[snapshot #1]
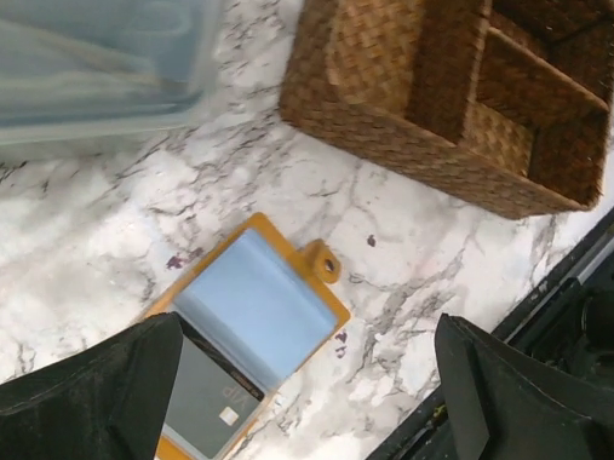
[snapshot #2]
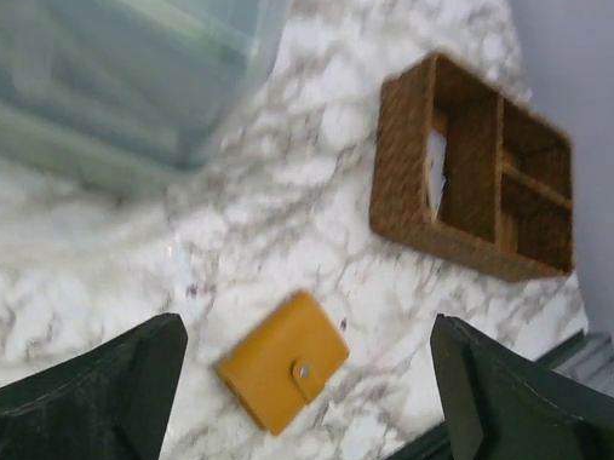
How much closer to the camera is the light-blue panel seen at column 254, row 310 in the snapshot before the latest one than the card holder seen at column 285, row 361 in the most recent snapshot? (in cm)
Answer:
8.2 centimeters
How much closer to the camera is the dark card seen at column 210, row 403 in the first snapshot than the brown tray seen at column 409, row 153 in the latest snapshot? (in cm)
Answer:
15.8 centimeters
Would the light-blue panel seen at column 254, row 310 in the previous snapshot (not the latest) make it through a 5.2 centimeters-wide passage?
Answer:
no
